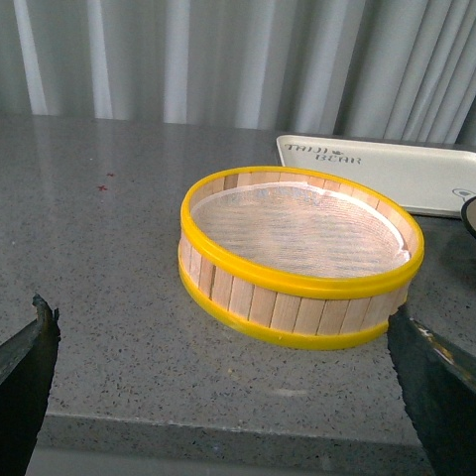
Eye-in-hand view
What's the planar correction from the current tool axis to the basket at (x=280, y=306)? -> Right 0.063 m, down 0.119 m.
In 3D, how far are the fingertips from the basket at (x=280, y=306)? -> 0.205 m.
